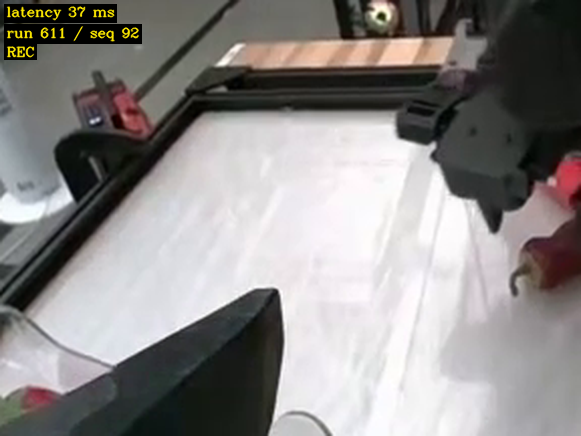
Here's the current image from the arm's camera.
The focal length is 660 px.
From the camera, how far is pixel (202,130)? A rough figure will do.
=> 0.76 m
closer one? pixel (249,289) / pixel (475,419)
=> Pixel (475,419)
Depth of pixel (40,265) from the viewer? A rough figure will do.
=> 0.60 m
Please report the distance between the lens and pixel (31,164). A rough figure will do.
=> 2.35 m
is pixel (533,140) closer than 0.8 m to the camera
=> Yes
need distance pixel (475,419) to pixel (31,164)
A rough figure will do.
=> 2.21 m
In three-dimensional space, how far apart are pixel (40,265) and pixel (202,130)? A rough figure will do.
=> 0.24 m
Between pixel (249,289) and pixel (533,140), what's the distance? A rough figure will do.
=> 0.28 m
